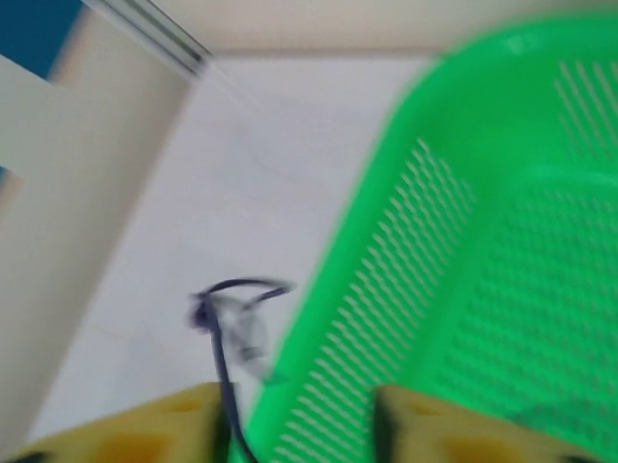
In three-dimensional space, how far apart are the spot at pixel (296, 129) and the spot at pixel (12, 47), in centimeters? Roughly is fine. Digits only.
32
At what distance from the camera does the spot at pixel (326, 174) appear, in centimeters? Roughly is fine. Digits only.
40
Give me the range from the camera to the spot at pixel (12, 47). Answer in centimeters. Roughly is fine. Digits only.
48
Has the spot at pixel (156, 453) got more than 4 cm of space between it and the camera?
Yep.
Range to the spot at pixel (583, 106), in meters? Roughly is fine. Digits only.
0.24
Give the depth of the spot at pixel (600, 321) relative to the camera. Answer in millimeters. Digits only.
246
